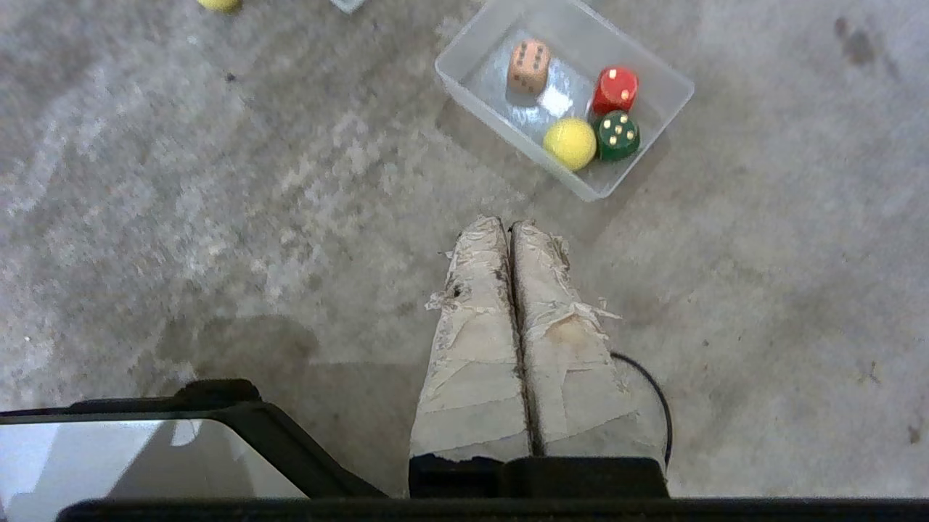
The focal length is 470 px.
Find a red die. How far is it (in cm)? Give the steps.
Location: (618, 82)
Endpoints: (610, 110), (621, 68)
Span in pixels = sqrt((621 - 610)**2 + (110 - 68)**2) = 43 px
Actual span ~ 5.3 cm
Distance = focal length * actual span / span in pixels = 470 * 5.3 / 43 = 57.9 cm
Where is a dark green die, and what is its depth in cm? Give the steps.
Location: (618, 129)
Endpoints: (615, 110), (620, 158)
Span in pixels = sqrt((620 - 615)**2 + (158 - 110)**2) = 48 px
Actual span ~ 5.8 cm
Distance = focal length * actual span / span in pixels = 470 * 5.8 / 48 = 56.8 cm
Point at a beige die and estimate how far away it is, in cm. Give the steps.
Location: (527, 75)
Endpoints: (524, 92), (533, 39)
Span in pixels = sqrt((533 - 524)**2 + (92 - 39)**2) = 54 px
Actual span ~ 6.5 cm
Distance = focal length * actual span / span in pixels = 470 * 6.5 / 54 = 56.6 cm
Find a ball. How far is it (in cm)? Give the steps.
Location: (569, 142)
Endpoints: (553, 124), (592, 158)
Span in pixels = sqrt((592 - 553)**2 + (158 - 124)**2) = 52 px
Actual span ~ 6.3 cm
Distance = focal length * actual span / span in pixels = 470 * 6.3 / 52 = 56.9 cm
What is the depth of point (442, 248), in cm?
61.8
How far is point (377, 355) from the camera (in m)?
0.60
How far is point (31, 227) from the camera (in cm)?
65.4
